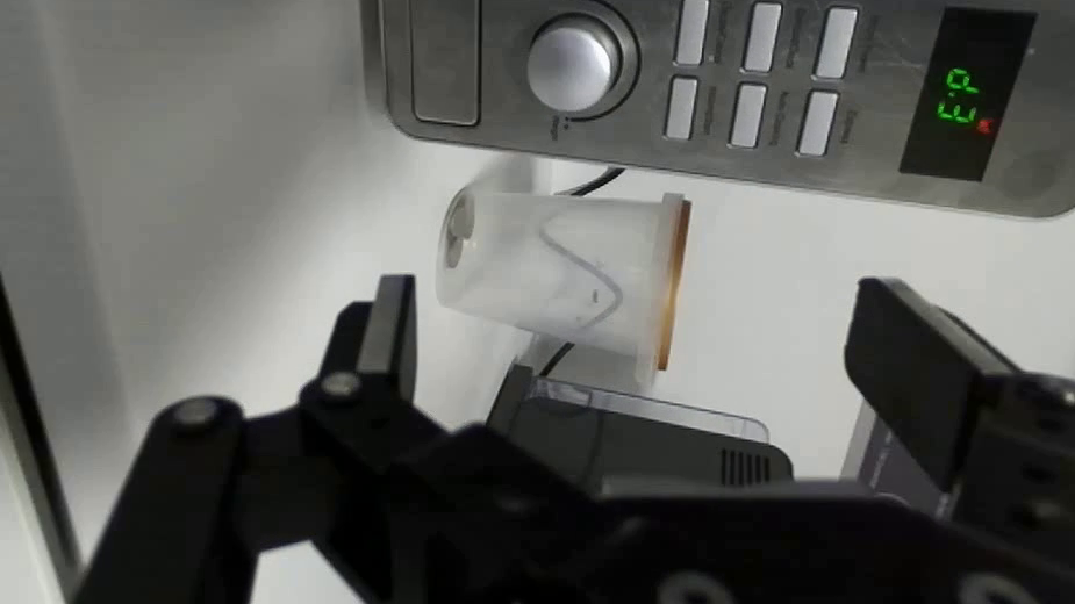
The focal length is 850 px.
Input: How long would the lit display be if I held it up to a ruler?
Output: ~0.051 m.
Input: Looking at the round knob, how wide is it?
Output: ~0.031 m.
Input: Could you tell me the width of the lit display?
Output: ~0.024 m.
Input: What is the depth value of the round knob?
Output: ~0.271 m.
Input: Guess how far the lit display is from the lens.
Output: ~0.251 m.
